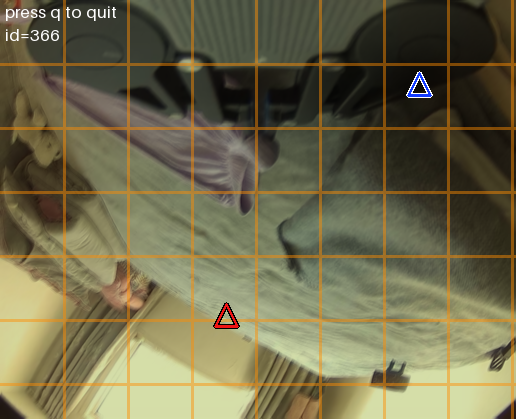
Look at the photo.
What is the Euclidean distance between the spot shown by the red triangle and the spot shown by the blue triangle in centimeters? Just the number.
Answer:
119.7
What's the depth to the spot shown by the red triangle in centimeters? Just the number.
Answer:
105.2
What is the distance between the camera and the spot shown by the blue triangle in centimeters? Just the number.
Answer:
6.2
